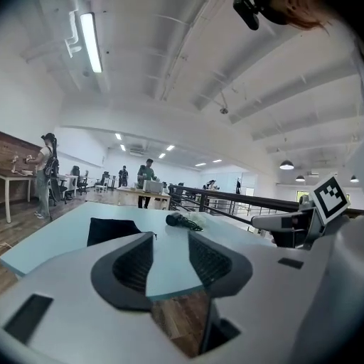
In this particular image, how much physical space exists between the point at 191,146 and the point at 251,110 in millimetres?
2339

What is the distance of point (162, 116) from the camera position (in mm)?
2670

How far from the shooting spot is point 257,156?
176.29 inches

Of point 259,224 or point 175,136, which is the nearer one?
point 259,224

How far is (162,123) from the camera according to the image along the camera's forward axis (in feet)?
8.79

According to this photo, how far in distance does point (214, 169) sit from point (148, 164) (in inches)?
153.12

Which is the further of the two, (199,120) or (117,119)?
(199,120)

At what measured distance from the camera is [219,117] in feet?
11.33

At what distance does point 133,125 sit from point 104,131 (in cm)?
81.0

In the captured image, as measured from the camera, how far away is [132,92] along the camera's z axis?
2.28 meters

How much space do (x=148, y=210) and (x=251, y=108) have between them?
4.04m

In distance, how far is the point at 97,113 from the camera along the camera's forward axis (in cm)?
196.3

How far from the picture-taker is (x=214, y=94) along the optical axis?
2328 millimetres

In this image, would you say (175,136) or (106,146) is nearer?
(175,136)

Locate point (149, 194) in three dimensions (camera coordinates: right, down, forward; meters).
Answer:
(-0.680, 0.275, 2.132)

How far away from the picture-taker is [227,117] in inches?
137.28

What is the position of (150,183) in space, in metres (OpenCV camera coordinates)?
(-0.668, 0.024, 2.253)
